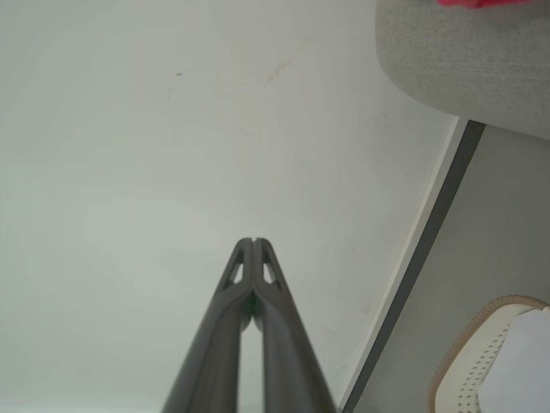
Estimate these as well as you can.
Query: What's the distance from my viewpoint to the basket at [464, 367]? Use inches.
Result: 16.5
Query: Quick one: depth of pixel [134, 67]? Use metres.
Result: 0.463
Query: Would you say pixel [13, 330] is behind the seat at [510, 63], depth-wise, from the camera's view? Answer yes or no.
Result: yes
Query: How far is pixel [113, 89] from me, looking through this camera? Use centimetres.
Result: 47.1
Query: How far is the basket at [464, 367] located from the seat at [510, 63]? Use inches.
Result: 17.0
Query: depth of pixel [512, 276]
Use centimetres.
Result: 49.9
